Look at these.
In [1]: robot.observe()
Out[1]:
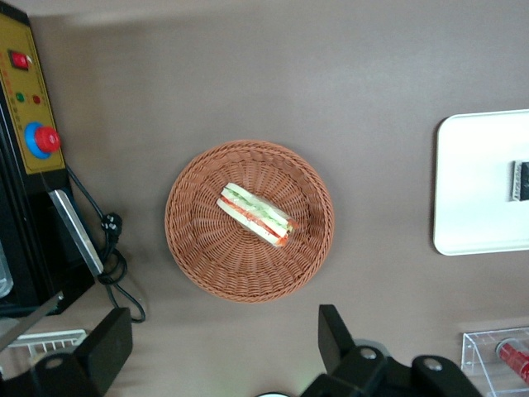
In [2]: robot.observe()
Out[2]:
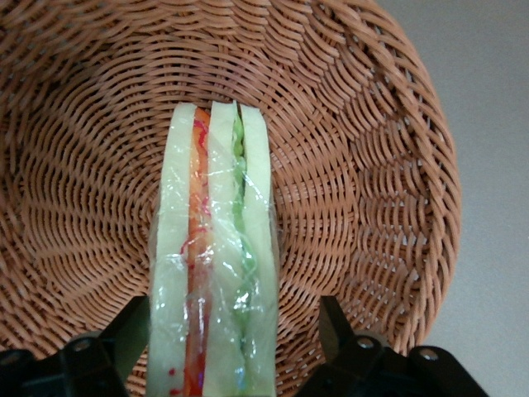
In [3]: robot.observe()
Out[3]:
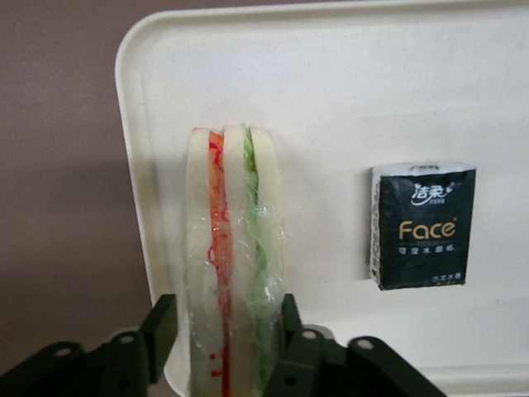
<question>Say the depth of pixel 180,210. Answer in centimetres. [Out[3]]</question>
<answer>roughly 21.6 cm</answer>
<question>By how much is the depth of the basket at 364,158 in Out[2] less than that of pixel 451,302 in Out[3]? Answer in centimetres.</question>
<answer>4.8 cm</answer>
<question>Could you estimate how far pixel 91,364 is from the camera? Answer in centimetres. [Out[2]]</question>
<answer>roughly 9.1 cm</answer>
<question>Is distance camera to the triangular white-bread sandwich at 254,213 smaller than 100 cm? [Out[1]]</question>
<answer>yes</answer>
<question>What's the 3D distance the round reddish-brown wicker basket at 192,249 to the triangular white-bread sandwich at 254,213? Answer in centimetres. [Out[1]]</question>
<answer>roughly 15.5 cm</answer>
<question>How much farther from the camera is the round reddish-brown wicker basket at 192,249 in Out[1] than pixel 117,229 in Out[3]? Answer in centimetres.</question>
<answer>36.9 cm</answer>
